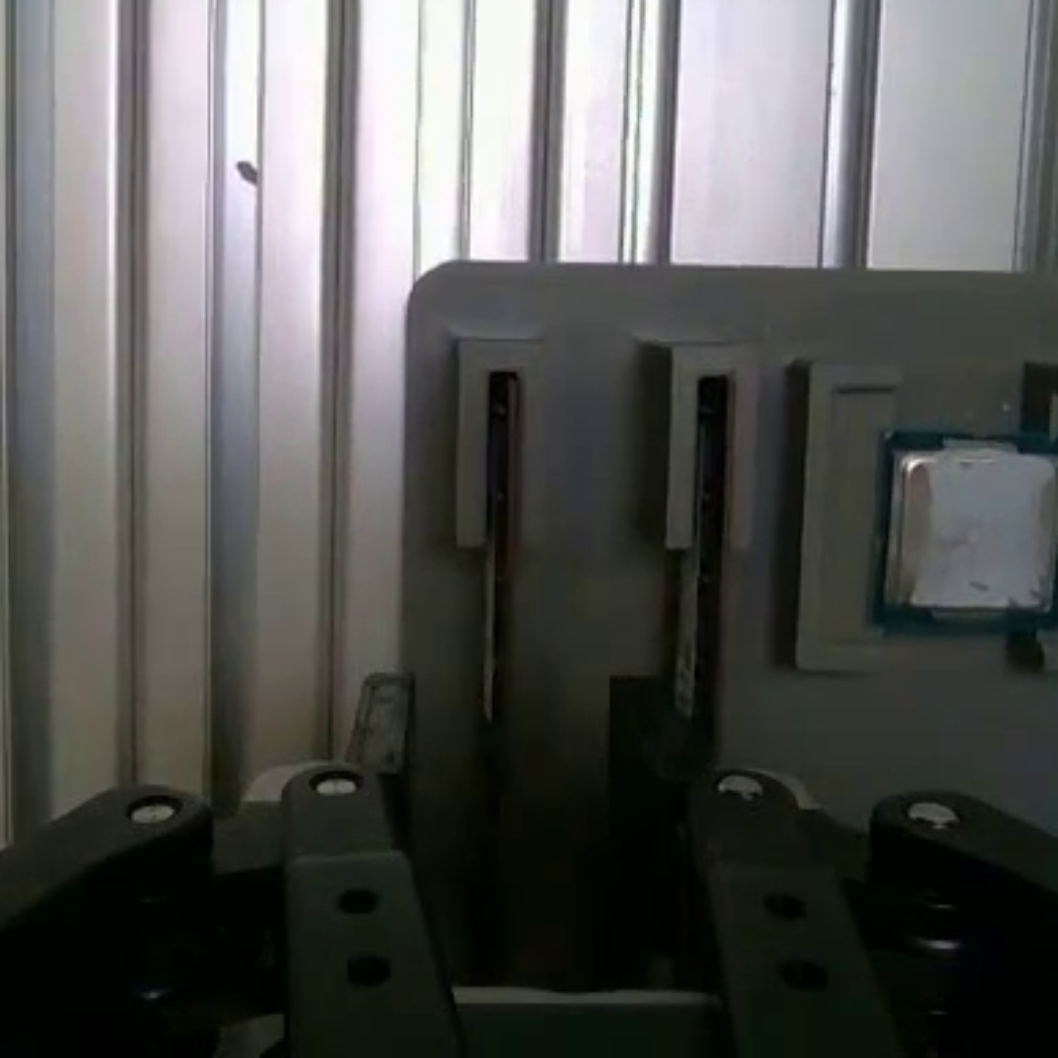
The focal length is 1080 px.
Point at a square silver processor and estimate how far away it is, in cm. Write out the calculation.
Pixel: (971, 504)
Endpoints: (967, 613), (980, 444)
Size in pixels = sqrt((980 - 967)^2 + (613 - 444)^2) = 169 px
Actual size ≈ 3.2 cm
Depth = focal length * actual size / size in pixels = 1080 * 3.2 / 169 = 20.4 cm
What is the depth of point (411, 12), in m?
0.207
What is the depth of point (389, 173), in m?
0.210
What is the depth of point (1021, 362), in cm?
20.6
